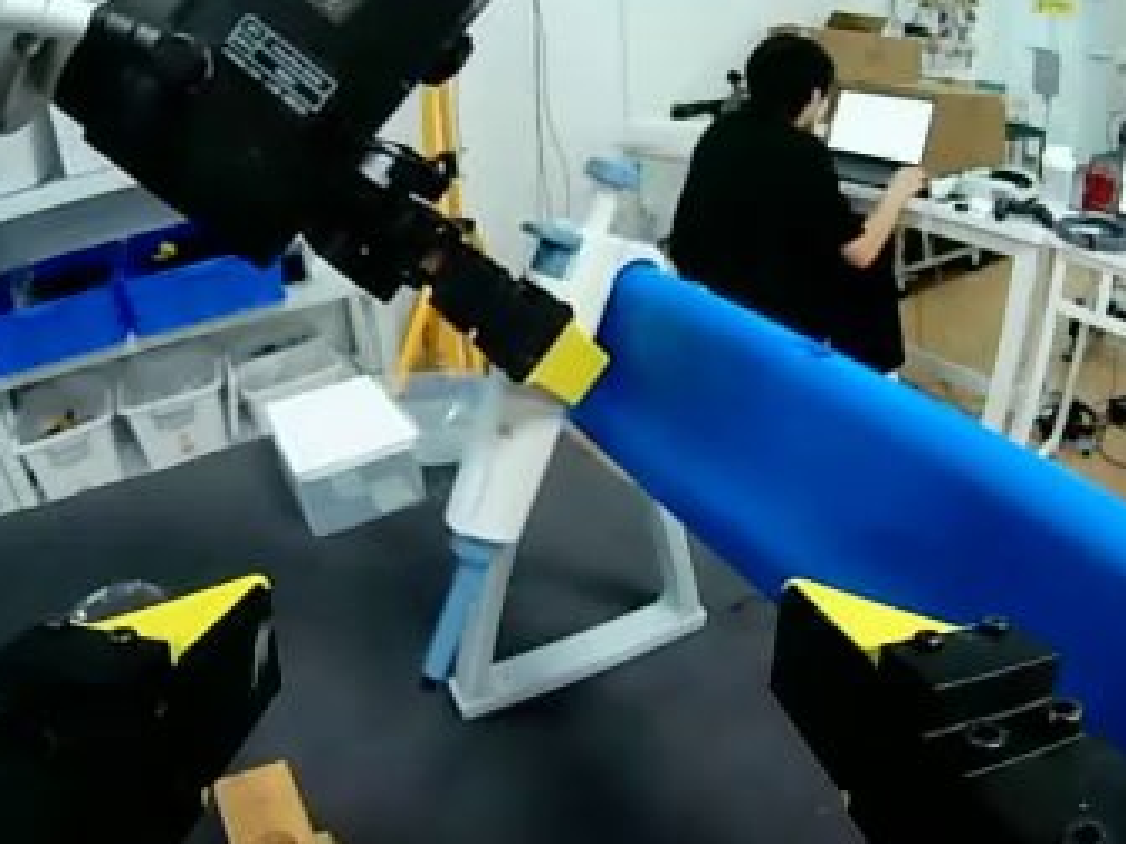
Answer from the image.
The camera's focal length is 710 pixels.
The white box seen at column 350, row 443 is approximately eleven centimetres in width.
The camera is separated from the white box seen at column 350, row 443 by fifty-four centimetres.
